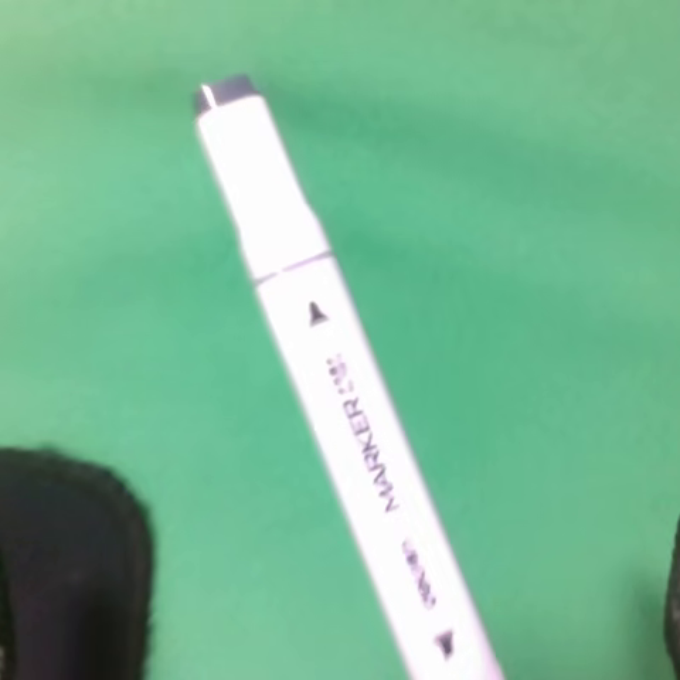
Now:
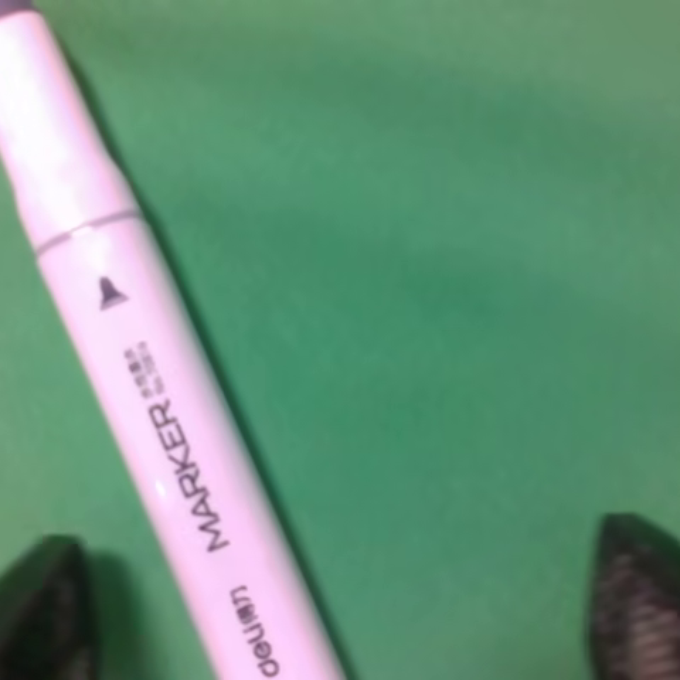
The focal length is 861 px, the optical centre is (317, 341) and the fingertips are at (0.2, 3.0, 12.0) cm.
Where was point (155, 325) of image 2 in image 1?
[348, 340]
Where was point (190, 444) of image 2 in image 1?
[372, 431]
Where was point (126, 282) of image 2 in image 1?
[328, 306]
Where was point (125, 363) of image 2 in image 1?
[327, 368]
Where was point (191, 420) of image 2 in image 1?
[374, 412]
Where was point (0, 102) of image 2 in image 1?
[230, 167]
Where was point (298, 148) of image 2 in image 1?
[440, 198]
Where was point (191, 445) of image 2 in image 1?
[373, 432]
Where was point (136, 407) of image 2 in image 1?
[334, 401]
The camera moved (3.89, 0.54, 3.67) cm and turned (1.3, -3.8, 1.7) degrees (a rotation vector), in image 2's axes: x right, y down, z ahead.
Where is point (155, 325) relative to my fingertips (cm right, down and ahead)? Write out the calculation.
Same point in image 1: (348, 340)
Lens distortion: small
Without the rotation = (348, 340) rotated by (-1.3, 3.8, -1.7) degrees = (406, 358)
Disparity in x = 406 − 155 = 251 px
Pixels from centre = 406 − 317 = 89 px
Depth = (focal length × move right − pixels from centre × move ahead) ÷ disparity = (861 × 3.89 − 89 × 3.67) ÷ 251 = (3349.29 − 326.63) ÷ 251 = 3022.66 ÷ 251 = 12.0 cm
Right of the camera = (x − centre x) × depth ÷ focal length = (155 − 317) × 12.0 ÷ 861 = -2.3 cm
Down from the camera = (y − centre y) × depth ÷ focal length = (325 − 341) × 12.0 ÷ 861 = -0.2 cm
From the fingertips = (right, down, depth) − fingertips = (-2.3, -0.2, 12.0) − (0.2, 3.0, 12.0) = (-2.5, -3.2, 0.0) cm
Between the fingers? no
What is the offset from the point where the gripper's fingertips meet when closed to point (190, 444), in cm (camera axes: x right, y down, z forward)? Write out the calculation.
Same point in image 1: (372, 431)
Lens distortion: small
Without the rotation = (372, 431) rotated by (-1.3, 3.8, -1.7) degrees = (433, 449)
Disparity in x = 433 − 190 = 243 px
Pixels from centre = 433 − 317 = 116 px
Depth = (focal length × move right − pixels from centre × move ahead) ÷ disparity = (861 × 3.89 − 116 × 3.67) ÷ 243 = (3349.29 − 425.72) ÷ 243 = 2923.57 ÷ 243 = 12.0 cm
Right of the camera = (x − centre x) × depth ÷ focal length = (190 − 317) × 12.0 ÷ 861 = -1.8 cm
Down from the camera = (y − centre y) × depth ÷ focal length = (444 − 341) × 12.0 ÷ 861 = 1.4 cm
From the fingertips = (right, down, depth) − fingertips = (-1.8, 1.4, 12.0) − (0.2, 3.0, 12.0) = (-2.0, -1.6, 0.0) cm
Between the fingers? maybe
